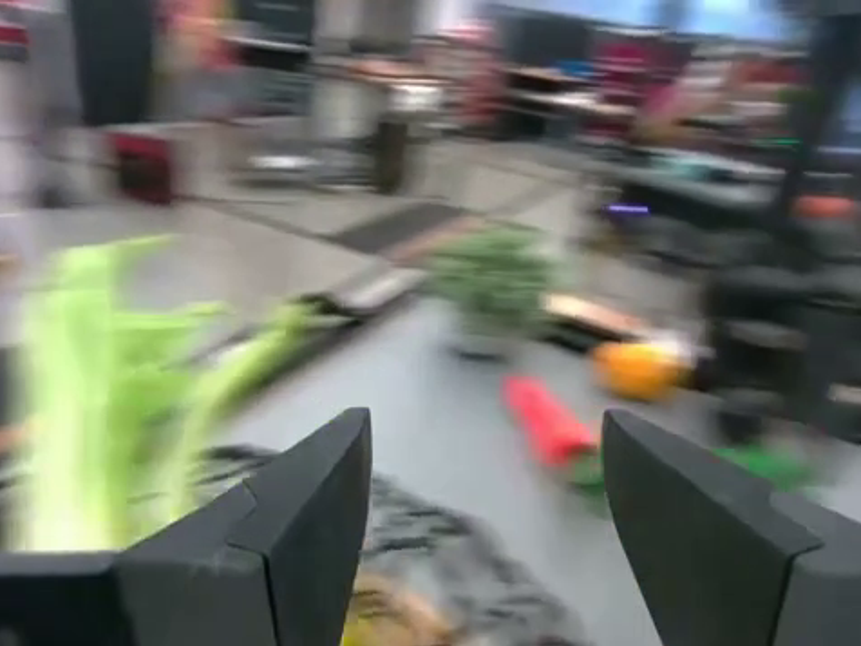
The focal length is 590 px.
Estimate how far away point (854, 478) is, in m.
0.53
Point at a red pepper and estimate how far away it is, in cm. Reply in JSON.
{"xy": [561, 437], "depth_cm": 47.4}
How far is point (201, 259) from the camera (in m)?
2.81
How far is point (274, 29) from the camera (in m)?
3.84
